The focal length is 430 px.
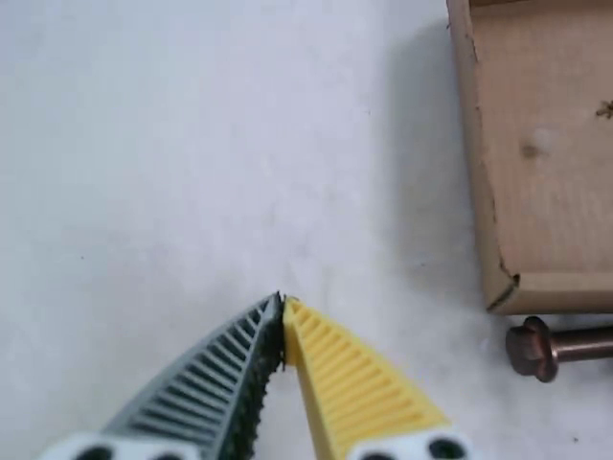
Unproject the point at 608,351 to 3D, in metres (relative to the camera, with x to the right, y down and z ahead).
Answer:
(0.095, 0.039, 0.133)

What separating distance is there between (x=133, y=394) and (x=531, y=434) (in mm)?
132

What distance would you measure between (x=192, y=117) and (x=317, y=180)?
64 millimetres

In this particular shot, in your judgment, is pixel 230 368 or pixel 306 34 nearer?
pixel 230 368

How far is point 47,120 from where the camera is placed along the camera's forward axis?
0.20 metres

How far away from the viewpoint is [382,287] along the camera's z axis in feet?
0.51

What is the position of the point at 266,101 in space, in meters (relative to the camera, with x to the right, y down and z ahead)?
(-0.014, -0.054, 0.191)

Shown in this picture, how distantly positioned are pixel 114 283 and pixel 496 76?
6.74 inches

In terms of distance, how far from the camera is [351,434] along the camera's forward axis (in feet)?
0.27

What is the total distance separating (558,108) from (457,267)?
74 millimetres

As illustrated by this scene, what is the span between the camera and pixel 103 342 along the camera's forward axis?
6.40 inches

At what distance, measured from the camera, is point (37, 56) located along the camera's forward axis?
211 mm

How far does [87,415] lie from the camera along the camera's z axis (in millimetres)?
154

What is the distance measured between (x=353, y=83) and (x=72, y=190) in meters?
0.13

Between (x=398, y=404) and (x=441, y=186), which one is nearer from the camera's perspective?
(x=398, y=404)

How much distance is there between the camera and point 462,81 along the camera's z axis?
168 millimetres

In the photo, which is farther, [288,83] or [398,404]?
[288,83]

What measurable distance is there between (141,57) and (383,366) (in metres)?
0.18

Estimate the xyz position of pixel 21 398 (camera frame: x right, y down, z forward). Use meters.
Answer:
(-0.101, 0.063, 0.159)

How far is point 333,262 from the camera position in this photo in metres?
0.16

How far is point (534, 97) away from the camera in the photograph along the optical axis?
16.9 centimetres
